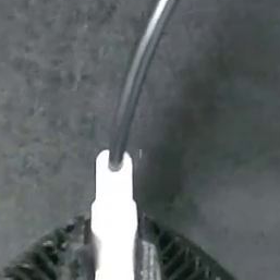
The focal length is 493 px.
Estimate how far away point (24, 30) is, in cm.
11.8
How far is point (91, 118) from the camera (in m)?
0.129
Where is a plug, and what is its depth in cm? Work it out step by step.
Position in the image: (114, 198)
Opposite edges: (91, 231), (136, 231)
Size in the image = 136 - 91 = 45 px
Real size ~ 1.1 cm
Depth = focal length * real size / size in the image = 493 * 1.1 / 45 = 12.1 cm
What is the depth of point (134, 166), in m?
0.136
